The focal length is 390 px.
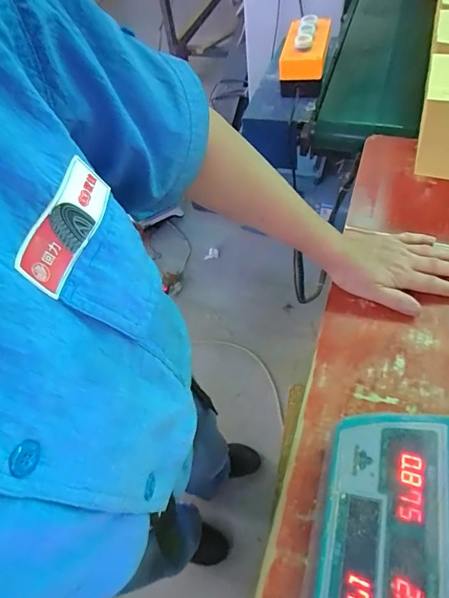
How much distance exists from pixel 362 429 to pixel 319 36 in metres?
0.620

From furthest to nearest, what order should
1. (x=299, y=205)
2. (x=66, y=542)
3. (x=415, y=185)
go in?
(x=415, y=185) → (x=299, y=205) → (x=66, y=542)

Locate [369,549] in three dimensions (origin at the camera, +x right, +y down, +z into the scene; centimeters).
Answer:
(10.8, 18.6, 29.0)

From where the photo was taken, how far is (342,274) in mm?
465

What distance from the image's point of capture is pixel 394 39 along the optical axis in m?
0.858

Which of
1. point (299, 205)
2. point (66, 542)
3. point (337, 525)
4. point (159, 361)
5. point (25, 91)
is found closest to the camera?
point (25, 91)

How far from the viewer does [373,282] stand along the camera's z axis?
1.494 ft

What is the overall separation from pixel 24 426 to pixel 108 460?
55 mm

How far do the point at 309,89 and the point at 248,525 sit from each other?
3.506ft

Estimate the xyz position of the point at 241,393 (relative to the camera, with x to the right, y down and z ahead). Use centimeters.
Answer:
(5.5, 30.5, 126.5)

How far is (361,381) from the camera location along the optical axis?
41.7cm

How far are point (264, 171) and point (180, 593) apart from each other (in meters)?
1.138

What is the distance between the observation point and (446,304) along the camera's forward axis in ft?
1.534

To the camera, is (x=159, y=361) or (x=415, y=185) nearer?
(x=159, y=361)

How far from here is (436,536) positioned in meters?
0.276

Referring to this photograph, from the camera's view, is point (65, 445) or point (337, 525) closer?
point (65, 445)

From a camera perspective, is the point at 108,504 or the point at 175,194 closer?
the point at 108,504

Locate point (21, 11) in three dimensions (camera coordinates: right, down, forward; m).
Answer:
(-0.097, -0.138, 0.187)

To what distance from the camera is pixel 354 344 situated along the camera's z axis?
44.6 centimetres

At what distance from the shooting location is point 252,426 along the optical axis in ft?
3.966

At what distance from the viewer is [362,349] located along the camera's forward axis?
441mm

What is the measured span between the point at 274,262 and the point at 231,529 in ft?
2.883

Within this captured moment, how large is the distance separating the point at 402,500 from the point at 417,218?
0.416 metres
